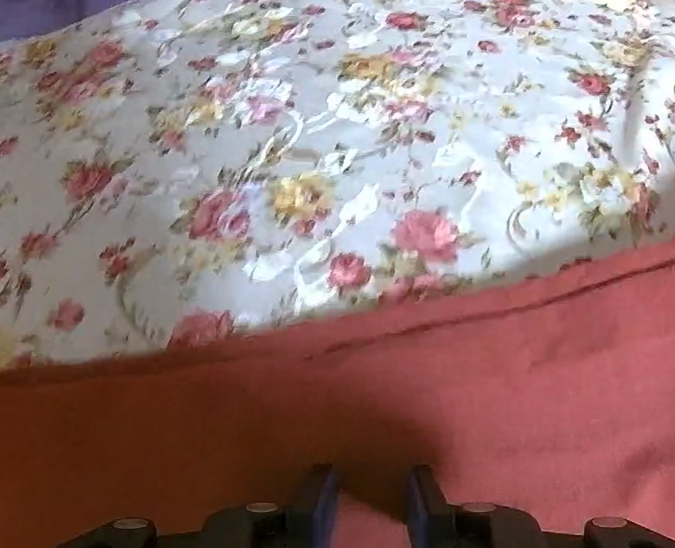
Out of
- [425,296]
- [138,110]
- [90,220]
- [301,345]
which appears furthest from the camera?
[138,110]

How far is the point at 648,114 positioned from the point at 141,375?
0.903 feet

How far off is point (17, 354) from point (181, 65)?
0.599 ft

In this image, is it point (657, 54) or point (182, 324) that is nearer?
point (182, 324)

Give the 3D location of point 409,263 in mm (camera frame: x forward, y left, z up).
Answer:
(218, -26, 4)

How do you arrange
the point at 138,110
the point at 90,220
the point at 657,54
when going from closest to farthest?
the point at 90,220
the point at 138,110
the point at 657,54

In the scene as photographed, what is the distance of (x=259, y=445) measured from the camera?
16.4cm

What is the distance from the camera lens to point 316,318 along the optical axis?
202 millimetres

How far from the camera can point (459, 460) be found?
0.159 meters

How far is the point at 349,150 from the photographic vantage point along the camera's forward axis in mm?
257

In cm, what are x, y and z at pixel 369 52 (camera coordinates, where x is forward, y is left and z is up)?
(31.2, -1.6, 12.2)

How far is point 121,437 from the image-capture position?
0.163 m

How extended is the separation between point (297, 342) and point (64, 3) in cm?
31.0

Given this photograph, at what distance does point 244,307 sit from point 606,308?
0.417 feet

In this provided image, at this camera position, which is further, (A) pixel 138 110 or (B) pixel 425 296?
(A) pixel 138 110

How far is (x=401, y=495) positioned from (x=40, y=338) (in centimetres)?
13.7

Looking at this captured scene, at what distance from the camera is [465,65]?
1.001 ft

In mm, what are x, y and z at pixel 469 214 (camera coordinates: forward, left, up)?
(234, -52, 25)

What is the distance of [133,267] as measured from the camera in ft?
0.705

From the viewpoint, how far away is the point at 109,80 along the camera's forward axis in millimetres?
296

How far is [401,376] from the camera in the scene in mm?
180

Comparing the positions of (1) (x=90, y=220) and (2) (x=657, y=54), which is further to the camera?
(2) (x=657, y=54)

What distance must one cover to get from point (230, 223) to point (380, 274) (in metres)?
0.061
